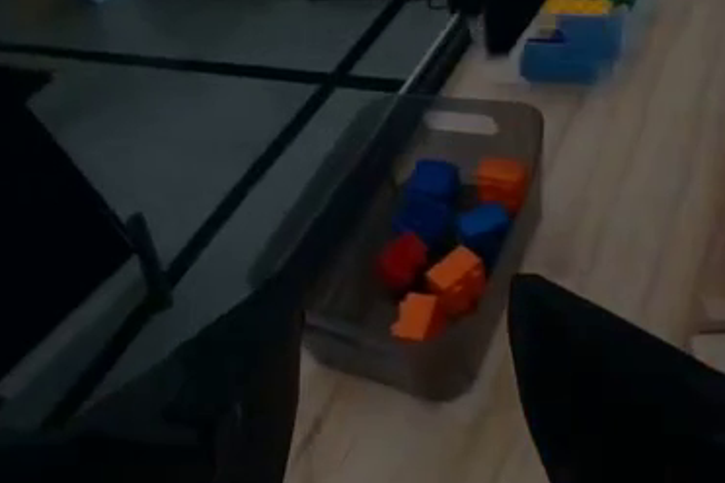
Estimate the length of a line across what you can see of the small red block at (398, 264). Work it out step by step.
Real size ≈ 3.7 cm
Edge pixels: (382, 281), (421, 242)
Apparent size = √((421 − 382)² + (281 − 242)²) = 55 px
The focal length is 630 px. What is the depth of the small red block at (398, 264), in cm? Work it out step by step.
Distance = focal length × real size ÷ apparent size = 630 × 3.7 ÷ 55 = 42.4 cm
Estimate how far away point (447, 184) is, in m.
0.476
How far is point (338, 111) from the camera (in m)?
2.115
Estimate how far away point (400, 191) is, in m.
0.507
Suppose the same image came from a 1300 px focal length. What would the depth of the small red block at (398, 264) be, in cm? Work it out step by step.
Distance = focal length × real size ÷ apparent size = 1300 × 3.7 ÷ 55 = 87.5 cm
